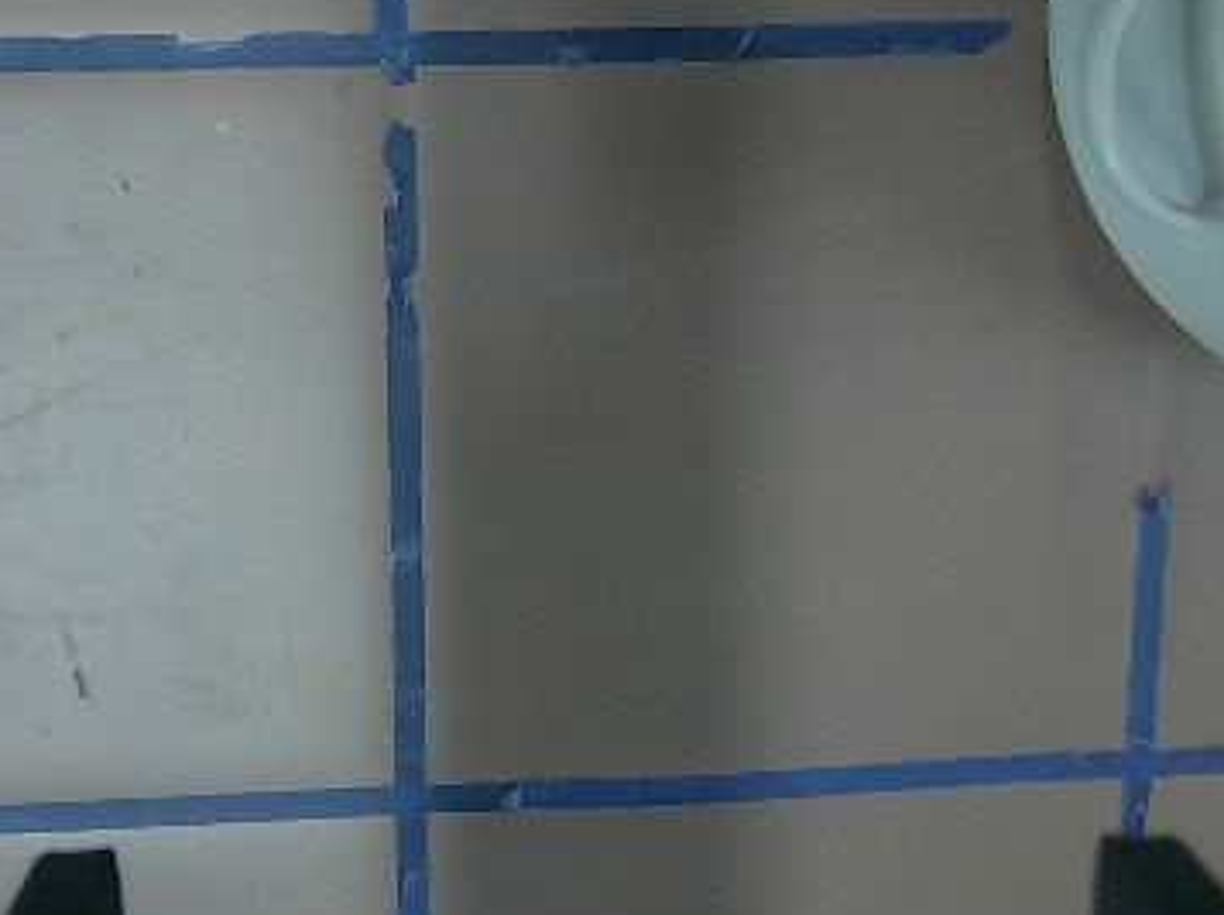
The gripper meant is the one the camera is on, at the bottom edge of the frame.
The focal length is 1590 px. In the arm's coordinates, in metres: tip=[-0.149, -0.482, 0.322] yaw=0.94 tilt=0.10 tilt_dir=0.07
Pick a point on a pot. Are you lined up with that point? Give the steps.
Pot: pixel (1181, 104)
Where the gripper would land: (444, 307)
Error right in the picture ≈ 0.173 m
Error up in the picture ≈ 0.065 m
Picture right, in the arm's axes = (cos(yaw), sin(yaw)) = (cos(0.94), sin(0.94)) = (0.590, 0.808)
Picture up, in the arm's axes = (-sin(yaw), cos(yaw)) = (-0.808, 0.590)
Move = error right × picture right + error up × picture up = 0.173 × (0.590, 0.808) + 0.065 × (-0.808, 0.590) = (0.050, 0.178) m
Goal = tip + move = (-0.149, -0.482) + (0.050, 0.178) = (-0.099, -0.304) m
Length of the move = √(0.050² + 0.178²) = 0.185 m
Lined up (within 0.02 m)? 0.185 ≥ 0.02, so no
